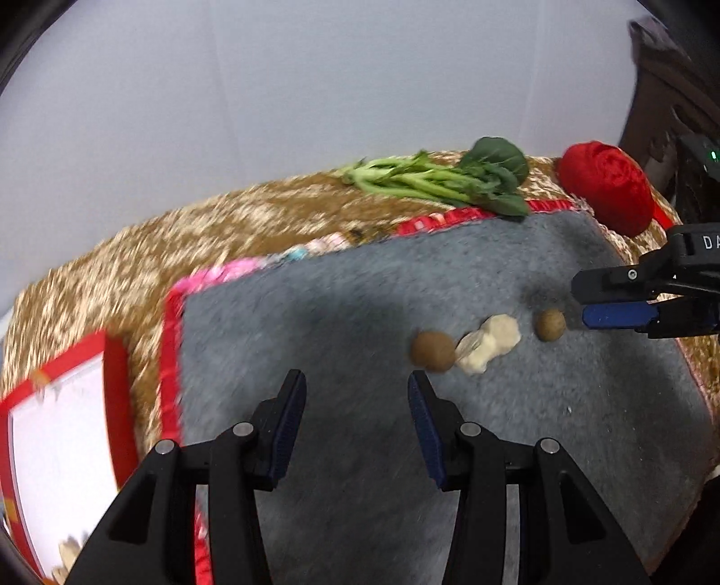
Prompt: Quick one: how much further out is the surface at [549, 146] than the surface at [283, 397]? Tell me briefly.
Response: My estimate is 235 millimeters.

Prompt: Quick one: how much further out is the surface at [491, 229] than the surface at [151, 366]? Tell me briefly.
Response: My estimate is 61 millimeters.

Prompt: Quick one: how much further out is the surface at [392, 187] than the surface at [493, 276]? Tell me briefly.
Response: My estimate is 66 millimeters.

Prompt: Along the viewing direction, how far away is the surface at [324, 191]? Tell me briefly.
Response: It's about 251 millimeters away.

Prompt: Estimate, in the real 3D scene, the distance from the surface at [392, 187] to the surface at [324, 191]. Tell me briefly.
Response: Roughly 66 millimeters in a straight line.

